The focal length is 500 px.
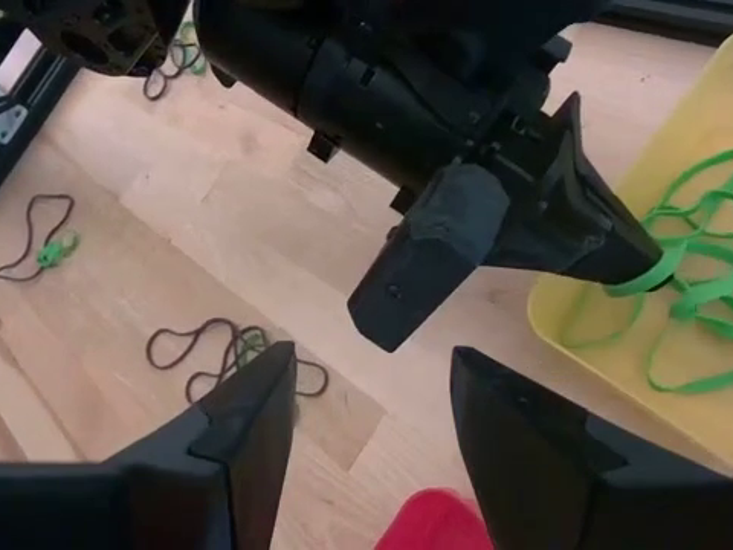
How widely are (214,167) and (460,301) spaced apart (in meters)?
0.261

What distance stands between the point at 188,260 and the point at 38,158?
0.302m

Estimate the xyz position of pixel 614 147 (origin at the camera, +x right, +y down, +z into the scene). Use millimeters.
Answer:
(154, -80, 321)

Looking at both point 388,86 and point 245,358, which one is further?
point 245,358

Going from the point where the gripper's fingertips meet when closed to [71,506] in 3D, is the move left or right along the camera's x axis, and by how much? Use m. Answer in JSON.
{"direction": "left", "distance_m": 0.023}

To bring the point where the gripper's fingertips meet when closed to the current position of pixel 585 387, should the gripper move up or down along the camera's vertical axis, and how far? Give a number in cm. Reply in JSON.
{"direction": "down", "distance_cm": 4.4}

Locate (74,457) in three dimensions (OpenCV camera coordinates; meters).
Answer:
(-0.250, 0.156, 0.402)

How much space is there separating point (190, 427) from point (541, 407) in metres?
0.052

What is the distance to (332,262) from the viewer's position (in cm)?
37.0

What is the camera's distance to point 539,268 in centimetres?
19.7

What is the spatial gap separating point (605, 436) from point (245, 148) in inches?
16.42

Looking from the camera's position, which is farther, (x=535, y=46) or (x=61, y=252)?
(x=61, y=252)

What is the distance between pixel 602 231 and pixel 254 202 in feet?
0.972

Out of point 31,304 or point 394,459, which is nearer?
point 394,459

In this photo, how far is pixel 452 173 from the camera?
13.9 centimetres

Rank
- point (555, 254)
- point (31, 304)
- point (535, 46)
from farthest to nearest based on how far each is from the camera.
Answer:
1. point (31, 304)
2. point (555, 254)
3. point (535, 46)

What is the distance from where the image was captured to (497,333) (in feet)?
1.023

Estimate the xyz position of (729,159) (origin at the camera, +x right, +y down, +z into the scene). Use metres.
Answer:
(0.204, -0.065, 0.293)

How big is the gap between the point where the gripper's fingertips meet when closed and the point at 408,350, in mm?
222

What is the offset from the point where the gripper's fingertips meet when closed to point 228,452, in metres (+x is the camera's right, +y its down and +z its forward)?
(-0.019, 0.003, -0.050)

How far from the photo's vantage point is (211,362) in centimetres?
38.1

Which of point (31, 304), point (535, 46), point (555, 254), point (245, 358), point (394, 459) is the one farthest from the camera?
point (31, 304)

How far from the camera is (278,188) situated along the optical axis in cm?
41.0

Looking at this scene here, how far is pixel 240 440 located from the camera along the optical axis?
6.2 centimetres

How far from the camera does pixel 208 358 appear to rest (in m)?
0.384

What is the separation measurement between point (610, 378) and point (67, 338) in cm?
45.0

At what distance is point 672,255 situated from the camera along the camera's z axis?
0.669 feet
